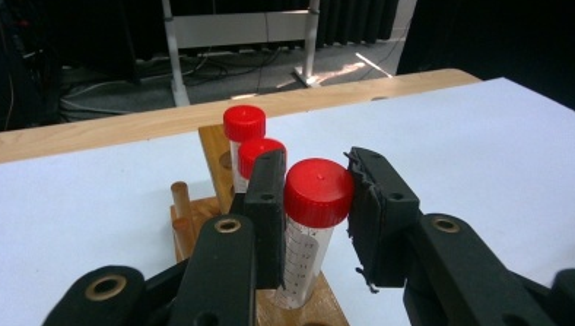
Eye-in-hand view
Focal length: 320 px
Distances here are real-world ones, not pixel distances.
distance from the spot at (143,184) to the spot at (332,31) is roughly 2.27 meters
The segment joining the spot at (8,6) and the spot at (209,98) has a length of 0.96 meters.
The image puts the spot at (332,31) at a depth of 2.29 meters.
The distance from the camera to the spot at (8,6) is 1.43 meters.
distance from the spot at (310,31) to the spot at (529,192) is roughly 1.58 meters
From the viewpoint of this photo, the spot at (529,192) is 0.33 meters away.
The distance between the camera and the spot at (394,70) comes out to 2.13 meters.
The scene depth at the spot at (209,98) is 1.69 meters.
